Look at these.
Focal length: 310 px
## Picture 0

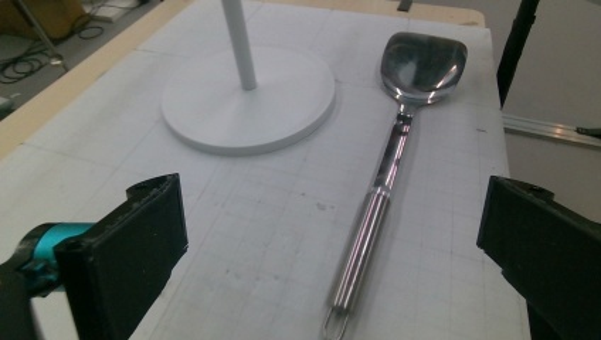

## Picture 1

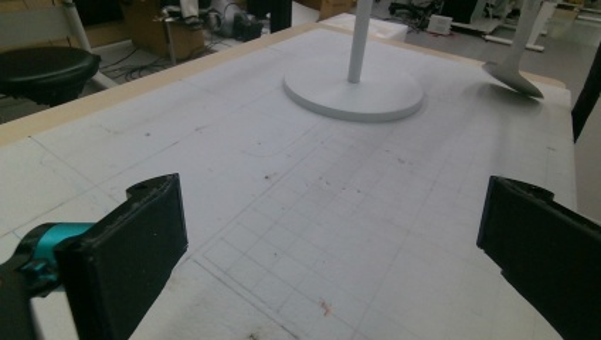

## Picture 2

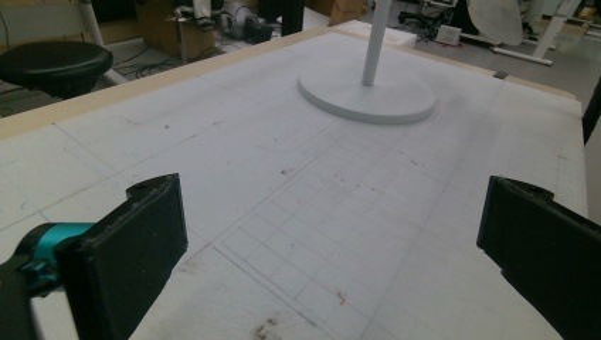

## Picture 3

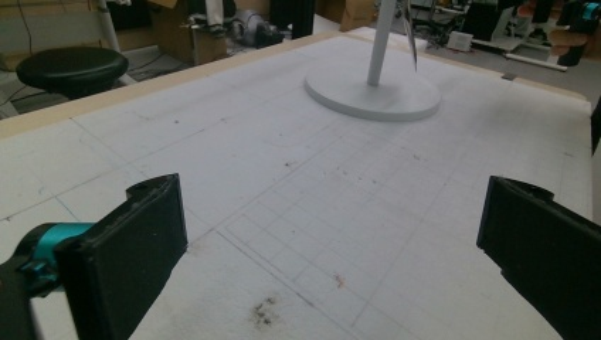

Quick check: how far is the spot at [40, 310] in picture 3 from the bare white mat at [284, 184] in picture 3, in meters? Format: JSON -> {"answer_m": 0.192}
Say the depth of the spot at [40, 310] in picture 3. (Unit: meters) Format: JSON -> {"answer_m": 0.183}
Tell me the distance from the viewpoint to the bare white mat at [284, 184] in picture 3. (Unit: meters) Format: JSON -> {"answer_m": 0.294}
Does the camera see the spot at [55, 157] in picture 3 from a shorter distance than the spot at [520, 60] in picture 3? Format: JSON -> {"answer": true}
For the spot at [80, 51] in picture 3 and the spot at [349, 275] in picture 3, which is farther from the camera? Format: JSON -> {"answer": "spot at [80, 51] in picture 3"}
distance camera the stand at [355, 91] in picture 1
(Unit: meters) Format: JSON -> {"answer_m": 0.441}
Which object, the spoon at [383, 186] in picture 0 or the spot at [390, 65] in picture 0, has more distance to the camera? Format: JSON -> {"answer": "spot at [390, 65] in picture 0"}
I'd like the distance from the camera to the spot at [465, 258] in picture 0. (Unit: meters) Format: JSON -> {"answer_m": 0.244}
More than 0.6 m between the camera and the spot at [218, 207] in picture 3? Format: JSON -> {"answer": false}
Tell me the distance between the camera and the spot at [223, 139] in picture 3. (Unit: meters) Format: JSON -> {"answer_m": 0.349}
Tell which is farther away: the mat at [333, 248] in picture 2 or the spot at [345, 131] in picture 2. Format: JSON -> {"answer": "spot at [345, 131] in picture 2"}
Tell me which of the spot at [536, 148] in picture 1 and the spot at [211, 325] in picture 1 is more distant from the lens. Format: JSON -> {"answer": "spot at [536, 148] in picture 1"}
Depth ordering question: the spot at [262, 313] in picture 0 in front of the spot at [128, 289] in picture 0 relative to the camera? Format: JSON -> {"answer": false}
